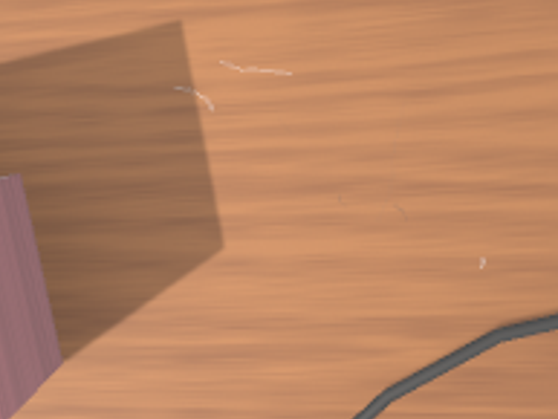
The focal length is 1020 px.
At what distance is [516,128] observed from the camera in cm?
21.5

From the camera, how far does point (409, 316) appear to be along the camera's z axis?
0.725 feet

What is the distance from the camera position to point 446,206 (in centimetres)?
21.8

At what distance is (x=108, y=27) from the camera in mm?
216

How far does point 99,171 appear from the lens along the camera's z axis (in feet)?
0.724

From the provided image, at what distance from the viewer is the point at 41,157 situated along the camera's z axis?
221 mm
